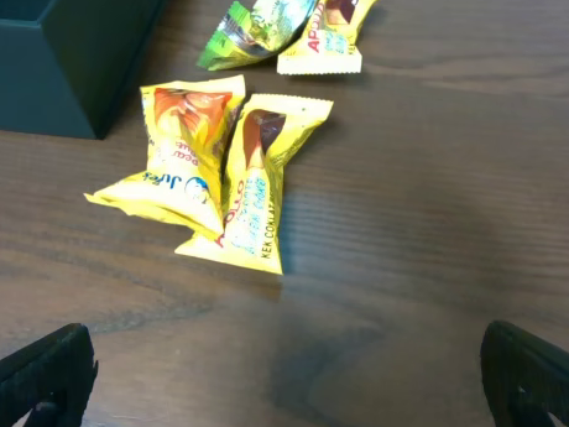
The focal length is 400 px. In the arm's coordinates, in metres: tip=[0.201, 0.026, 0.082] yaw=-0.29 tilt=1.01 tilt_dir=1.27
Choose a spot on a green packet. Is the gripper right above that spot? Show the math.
Green packet: at (255, 31)
Going straight down, the gripper lands at: (275, 407)
Gap right in the image ≈ -0.017 m
Gap up in the image ≈ 0.214 m
Image right, in the arm's axes = (cos(yaw), sin(yaw)) = (cos(-0.29), sin(-0.29)) = (0.958, -0.286)
Image up, in the arm's axes = (-sin(yaw), cos(yaw)) = (0.286, 0.958)
Move = gap right × image right + gap up × image up = -0.017 × (0.958, -0.286) + 0.214 × (0.286, 0.958) = (0.045, 0.210) m
Goal = tip + move = (0.201, 0.026) + (0.045, 0.210) = (0.246, 0.236) m
Distance to move = √(0.045² + 0.210²) = 0.215 m
Lined up (within 0.02 m)? 0.215 ≥ 0.02, so no
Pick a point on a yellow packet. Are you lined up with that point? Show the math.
Yellow packet: at (280, 118)
Going straight down, the gripper lands at: (275, 407)
Gap right in the image ≈ 0.000 m
Gap up in the image ≈ 0.140 m
Image right, in the arm's axes = (cos(yaw), sin(yaw)) = (cos(-0.29), sin(-0.29)) = (0.958, -0.286)
Image up, in the arm's axes = (-sin(yaw), cos(yaw)) = (0.286, 0.958)
Move = gap right × image right + gap up × image up = 0.000 × (0.958, -0.286) + 0.140 × (0.286, 0.958) = (0.040, 0.134) m
Goal = tip + move = (0.201, 0.026) + (0.040, 0.134) = (0.241, 0.160) m
Distance to move = √(0.040² + 0.134²) = 0.140 m
Lined up (within 0.02 m)? 0.140 ≥ 0.02, so no
